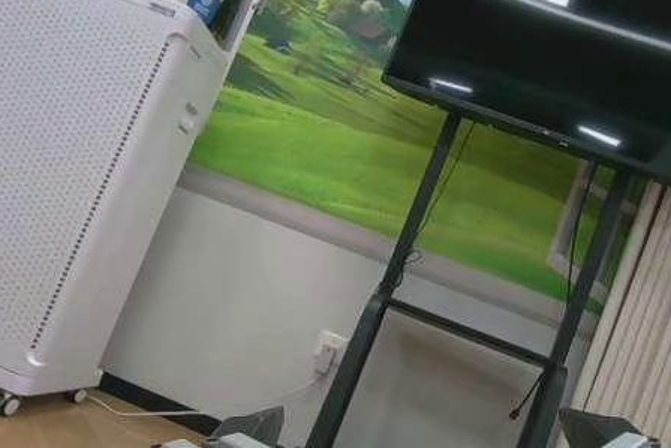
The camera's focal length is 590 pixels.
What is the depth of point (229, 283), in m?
1.835
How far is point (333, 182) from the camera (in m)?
1.848
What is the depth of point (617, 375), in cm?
162.6
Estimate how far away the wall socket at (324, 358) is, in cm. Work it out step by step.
Actual span: about 12.6 cm
Edges: (318, 374), (335, 335)
Apparent span = sqrt((335 - 318)^2 + (374 - 335)^2) = 43 px
Distance from the camera = focal length * actual span / apparent span = 590 * 12.6 / 43 = 172.9 cm
